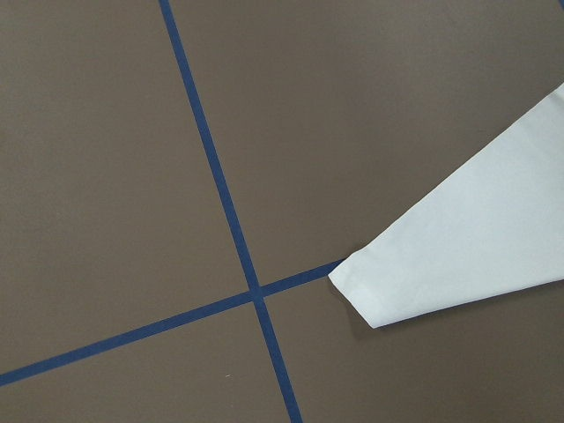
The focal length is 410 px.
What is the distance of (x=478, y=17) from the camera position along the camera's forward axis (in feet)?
1.386

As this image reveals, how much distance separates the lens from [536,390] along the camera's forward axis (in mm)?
357

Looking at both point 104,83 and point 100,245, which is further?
point 104,83

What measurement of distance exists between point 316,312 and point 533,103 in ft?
0.975

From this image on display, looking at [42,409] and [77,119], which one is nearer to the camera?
[42,409]

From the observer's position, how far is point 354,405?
0.357 meters

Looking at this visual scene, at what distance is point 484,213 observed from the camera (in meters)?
0.384

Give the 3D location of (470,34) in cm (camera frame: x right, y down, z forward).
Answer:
(19.2, -18.4, 41.9)

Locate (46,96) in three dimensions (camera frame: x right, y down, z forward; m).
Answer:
(-0.236, -0.118, 0.409)

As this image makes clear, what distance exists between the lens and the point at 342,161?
395 millimetres

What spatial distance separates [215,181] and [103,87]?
0.494 ft

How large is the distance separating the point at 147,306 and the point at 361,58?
317mm

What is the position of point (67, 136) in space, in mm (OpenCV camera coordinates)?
(-211, -76, 401)

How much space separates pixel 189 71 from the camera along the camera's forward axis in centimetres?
41.3

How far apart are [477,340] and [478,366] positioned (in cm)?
2.2

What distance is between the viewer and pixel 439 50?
41.5 cm

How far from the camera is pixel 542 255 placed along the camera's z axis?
1.232 feet

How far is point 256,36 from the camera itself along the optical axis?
0.419 m

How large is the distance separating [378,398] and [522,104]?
0.314 metres

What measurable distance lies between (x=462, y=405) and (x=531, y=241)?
162mm
